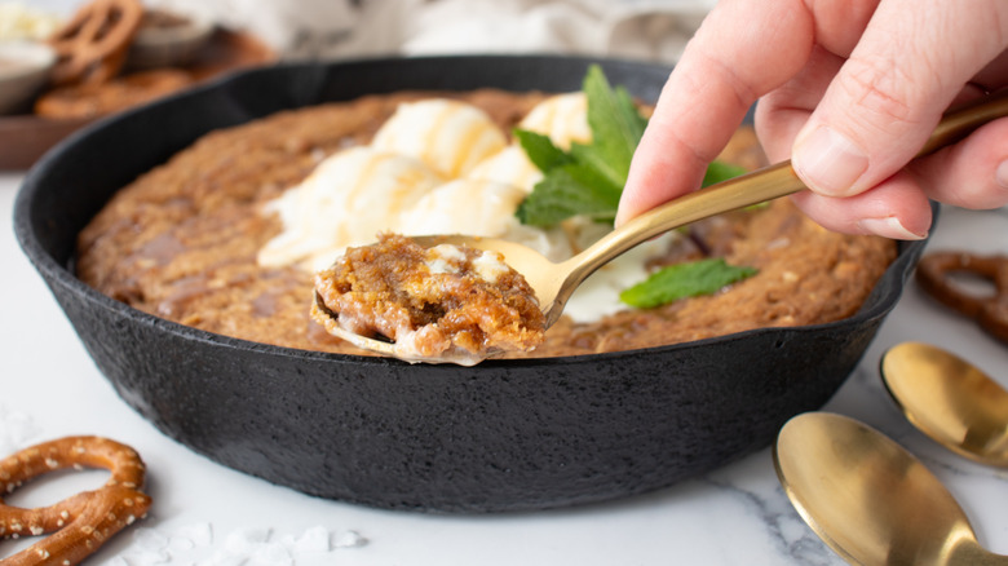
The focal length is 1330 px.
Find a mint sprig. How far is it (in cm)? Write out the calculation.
Location: (592, 160)
Opposite edges: (517, 209), (646, 122)
Apparent size = √((646 - 517)² + (209 - 122)²) = 156 px
Physical size ≈ 4.4 cm
Depth = focal length · physical size / apparent size = 1330 · 4.4 / 156 = 37.5 cm
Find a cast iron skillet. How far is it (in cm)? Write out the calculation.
Location: (396, 399)
Opposite edges: (21, 244), (816, 406)
Apparent size = √((816 - 21)² + (406 - 244)²) = 811 px
Physical size ≈ 18.6 cm
Depth = focal length · physical size / apparent size = 1330 · 18.6 / 811 = 30.5 cm
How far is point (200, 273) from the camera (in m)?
0.364
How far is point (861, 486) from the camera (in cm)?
31.1
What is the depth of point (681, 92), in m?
0.304
